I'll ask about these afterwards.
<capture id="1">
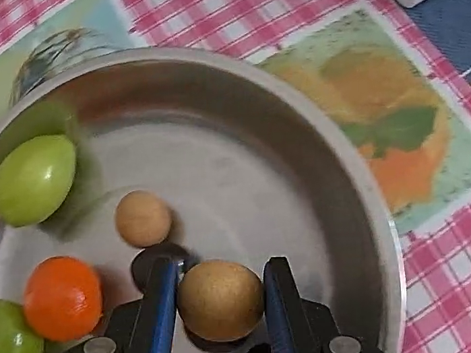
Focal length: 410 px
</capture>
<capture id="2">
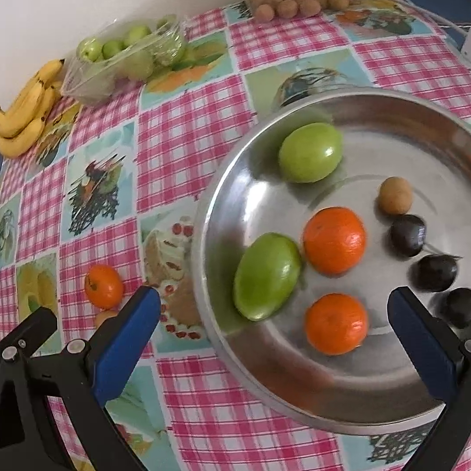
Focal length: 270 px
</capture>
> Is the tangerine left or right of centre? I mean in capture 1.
left
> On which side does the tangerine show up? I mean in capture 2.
right
